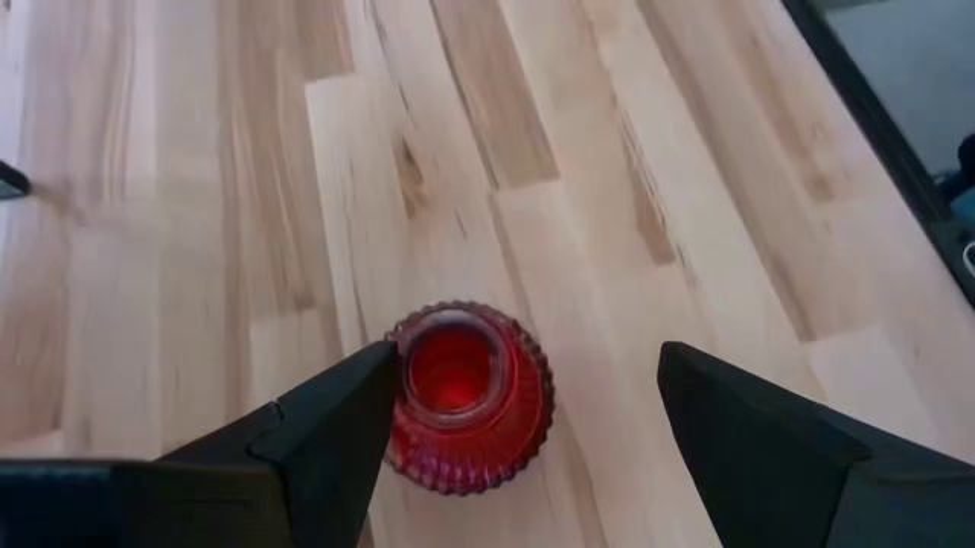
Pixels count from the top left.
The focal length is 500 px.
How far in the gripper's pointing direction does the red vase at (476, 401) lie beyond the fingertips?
approx. 2.6 centimeters
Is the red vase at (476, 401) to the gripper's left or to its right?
left
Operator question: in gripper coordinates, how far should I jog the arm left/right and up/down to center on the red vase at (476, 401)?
left: 1.4 centimeters and down: 2.7 centimeters
